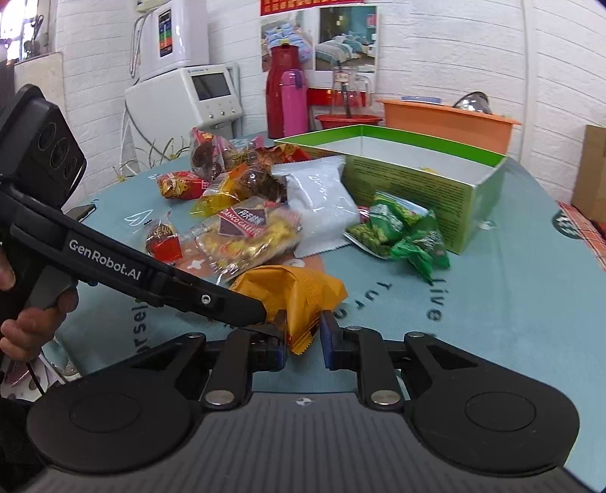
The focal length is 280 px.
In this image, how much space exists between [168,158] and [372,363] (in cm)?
104.2

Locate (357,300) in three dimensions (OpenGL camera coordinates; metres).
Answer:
(0.038, -0.039, -0.199)

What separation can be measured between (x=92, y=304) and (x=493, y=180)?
430 millimetres

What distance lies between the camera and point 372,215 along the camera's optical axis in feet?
0.782

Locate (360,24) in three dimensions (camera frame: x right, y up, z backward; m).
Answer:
(0.159, 0.633, -0.612)

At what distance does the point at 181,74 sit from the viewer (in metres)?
0.716

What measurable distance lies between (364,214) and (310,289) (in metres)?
0.150

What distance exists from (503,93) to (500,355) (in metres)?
0.758

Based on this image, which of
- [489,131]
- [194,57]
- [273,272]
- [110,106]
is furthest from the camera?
[110,106]

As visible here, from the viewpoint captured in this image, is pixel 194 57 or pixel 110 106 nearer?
pixel 194 57

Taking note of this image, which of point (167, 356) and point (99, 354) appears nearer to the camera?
point (167, 356)

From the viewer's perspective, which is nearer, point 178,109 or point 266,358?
point 266,358

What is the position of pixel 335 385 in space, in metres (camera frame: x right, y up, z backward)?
(0.017, -0.076, -0.141)

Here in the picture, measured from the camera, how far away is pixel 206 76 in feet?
2.596

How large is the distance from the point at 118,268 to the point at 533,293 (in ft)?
0.944

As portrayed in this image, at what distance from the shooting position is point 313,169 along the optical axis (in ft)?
0.860

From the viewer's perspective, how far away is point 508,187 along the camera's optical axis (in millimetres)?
404

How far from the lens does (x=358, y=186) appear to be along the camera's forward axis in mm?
300

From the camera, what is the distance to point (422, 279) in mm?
214

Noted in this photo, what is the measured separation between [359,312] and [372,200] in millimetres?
144

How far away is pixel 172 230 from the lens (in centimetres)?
24.9

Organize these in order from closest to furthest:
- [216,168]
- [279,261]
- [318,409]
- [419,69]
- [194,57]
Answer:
[318,409] → [279,261] → [216,168] → [419,69] → [194,57]

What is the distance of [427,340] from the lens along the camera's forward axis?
0.082 m
